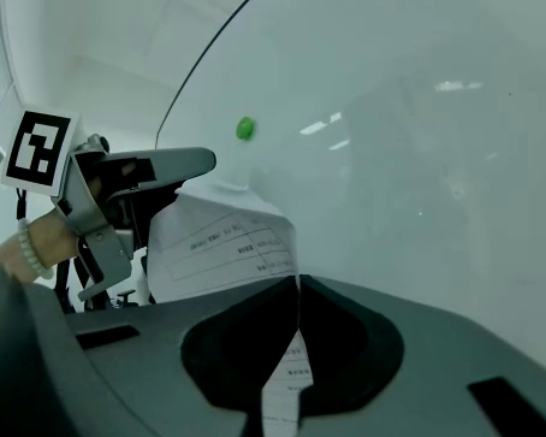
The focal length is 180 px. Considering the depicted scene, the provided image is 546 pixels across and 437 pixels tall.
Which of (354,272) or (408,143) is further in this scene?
(354,272)

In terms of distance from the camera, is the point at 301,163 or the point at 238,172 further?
the point at 238,172

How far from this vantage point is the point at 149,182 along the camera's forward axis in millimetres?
141

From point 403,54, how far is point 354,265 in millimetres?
160

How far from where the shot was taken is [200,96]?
1.201 ft

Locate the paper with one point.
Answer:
(220, 248)

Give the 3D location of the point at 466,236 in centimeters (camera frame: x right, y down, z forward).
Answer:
(10.2, 1.5, 6.7)

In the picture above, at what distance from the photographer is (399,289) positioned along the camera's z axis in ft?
0.31

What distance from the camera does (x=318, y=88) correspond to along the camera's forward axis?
13.4cm

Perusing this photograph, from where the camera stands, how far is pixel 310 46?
13.8cm

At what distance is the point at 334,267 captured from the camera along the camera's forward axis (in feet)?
0.42

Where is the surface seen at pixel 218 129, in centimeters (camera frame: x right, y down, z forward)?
(-9.4, -14.3, 27.4)

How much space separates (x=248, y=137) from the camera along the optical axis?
0.21 metres

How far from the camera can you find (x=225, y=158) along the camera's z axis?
0.25 metres

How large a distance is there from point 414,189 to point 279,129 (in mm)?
135

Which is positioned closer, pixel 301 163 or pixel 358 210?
pixel 358 210

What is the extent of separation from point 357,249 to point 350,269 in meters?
0.01

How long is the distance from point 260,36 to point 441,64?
0.907 feet
